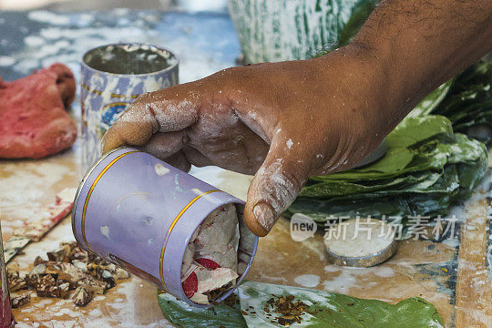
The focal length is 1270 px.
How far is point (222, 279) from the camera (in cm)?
65.9
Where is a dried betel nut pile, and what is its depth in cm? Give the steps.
Location: (65, 277)
Edge pixels: (8, 284), (126, 271)
Apparent span = sqrt((126 - 8)**2 + (284 - 271)**2) = 119 px
Physical span ~ 6.9 cm
Distance = focal length * physical span / apparent span = 1270 * 6.9 / 119 = 73.6 cm
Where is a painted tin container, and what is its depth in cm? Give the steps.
Location: (148, 217)
Edge pixels: (77, 189), (252, 259)
Apparent span = sqrt((252 - 77)**2 + (259 - 189)**2) = 188 px
Physical span ~ 9.5 cm
Distance = focal length * physical span / apparent span = 1270 * 9.5 / 188 = 64.2 cm
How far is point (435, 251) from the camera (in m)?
0.76
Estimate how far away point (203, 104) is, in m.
0.67
